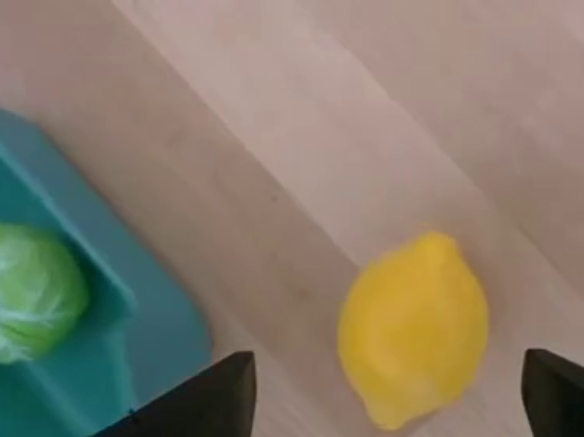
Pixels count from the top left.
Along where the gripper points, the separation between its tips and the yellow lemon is 1.1 inches.
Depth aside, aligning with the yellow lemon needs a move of 0.4 inches right and 0.0 inches up.
